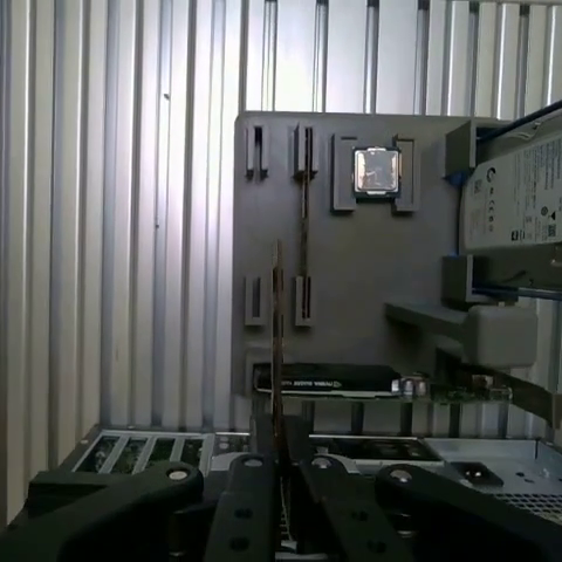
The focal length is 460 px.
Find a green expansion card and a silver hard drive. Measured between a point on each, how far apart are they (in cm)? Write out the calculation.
Green expansion card: pixel (337, 379), depth ~ 28.2 cm
Silver hard drive: pixel (530, 193), depth ~ 26.8 cm
Offset in the image plane ~ 15.7 cm
Depth offset = 28.2 - 26.8 = 1.4 cm
Total distance = sqrt(offset in the image plane**2 + depth offset**2) = sqrt(15.7**2 + 1.4**2) = 15.8 cm
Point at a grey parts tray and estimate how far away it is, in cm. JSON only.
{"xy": [337, 269], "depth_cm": 35.0}
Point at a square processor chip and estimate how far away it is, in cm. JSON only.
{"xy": [378, 170], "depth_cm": 33.5}
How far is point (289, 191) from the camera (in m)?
0.345
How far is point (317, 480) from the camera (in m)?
0.103
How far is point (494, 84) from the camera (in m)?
0.355
